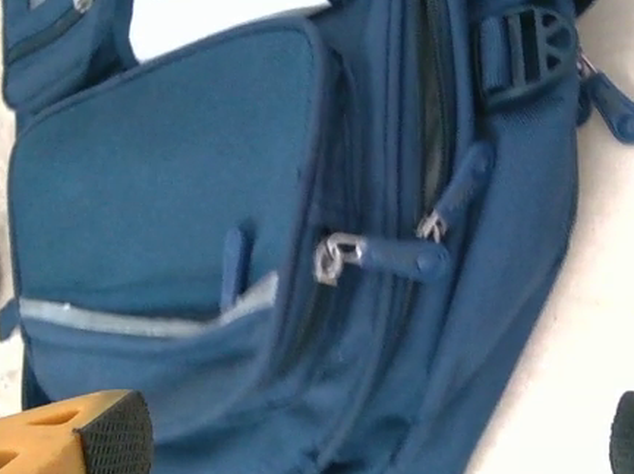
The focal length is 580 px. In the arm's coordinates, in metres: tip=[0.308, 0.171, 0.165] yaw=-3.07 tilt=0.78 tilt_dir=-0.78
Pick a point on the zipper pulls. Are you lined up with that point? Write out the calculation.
Zipper pulls: at (416, 258)
Going straight down, the gripper lands at: (599, 329)
Gap right in the image ≈ -0.036 m
Gap up in the image ≈ 0.027 m
Image right, in the arm's axes = (cos(yaw), sin(yaw)) = (cos(-3.07), sin(-3.07)) = (-0.997, -0.072)
Image up, in the arm's axes = (-sin(yaw), cos(yaw)) = (0.072, -0.997)
Move = gap right × image right + gap up × image up = -0.036 × (-0.997, -0.072) + 0.027 × (0.072, -0.997) = (0.038, -0.024) m
New position = tip + move = (0.308, 0.171) + (0.038, -0.024) = (0.346, 0.147) m
Distance to move = √(0.038² + (-0.024)²) = 0.045 m
Lined up (within 0.02 m)? 0.045 ≥ 0.02, so no
